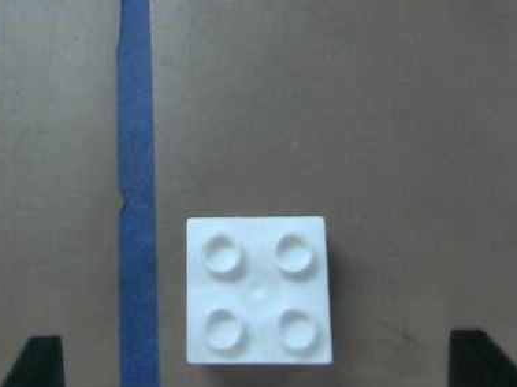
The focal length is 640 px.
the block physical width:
0.031 metres.
